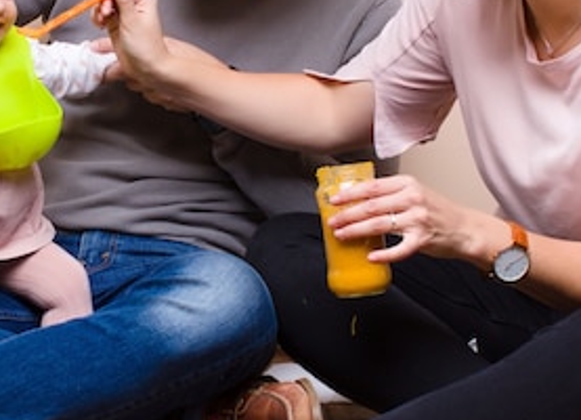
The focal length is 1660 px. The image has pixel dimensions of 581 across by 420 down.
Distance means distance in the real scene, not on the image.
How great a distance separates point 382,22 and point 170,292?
539 mm

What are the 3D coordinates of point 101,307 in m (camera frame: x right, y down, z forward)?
(-0.27, 0.14, 2.36)

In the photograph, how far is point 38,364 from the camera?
2.11 meters

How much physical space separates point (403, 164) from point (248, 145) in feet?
1.65

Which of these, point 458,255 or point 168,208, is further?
point 168,208

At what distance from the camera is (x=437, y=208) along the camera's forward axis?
200cm

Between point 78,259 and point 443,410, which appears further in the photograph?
point 78,259

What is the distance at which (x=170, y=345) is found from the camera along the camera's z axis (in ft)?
7.06

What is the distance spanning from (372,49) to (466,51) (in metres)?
0.19

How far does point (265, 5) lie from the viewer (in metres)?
2.42

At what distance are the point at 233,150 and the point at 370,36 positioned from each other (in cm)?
26

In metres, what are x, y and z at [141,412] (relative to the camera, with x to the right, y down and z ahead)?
(-0.19, 0.26, 2.17)

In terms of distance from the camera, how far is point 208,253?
91.2 inches

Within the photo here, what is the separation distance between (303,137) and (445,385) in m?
0.44

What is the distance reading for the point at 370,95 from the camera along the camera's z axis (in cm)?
234

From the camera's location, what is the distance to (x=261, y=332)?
2233 mm

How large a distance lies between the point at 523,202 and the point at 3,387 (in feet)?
2.36

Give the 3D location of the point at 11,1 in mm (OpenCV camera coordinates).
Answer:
(-377, -282, 2221)

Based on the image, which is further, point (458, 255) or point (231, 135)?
point (231, 135)

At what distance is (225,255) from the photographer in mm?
2309

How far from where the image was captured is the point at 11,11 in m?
2.22
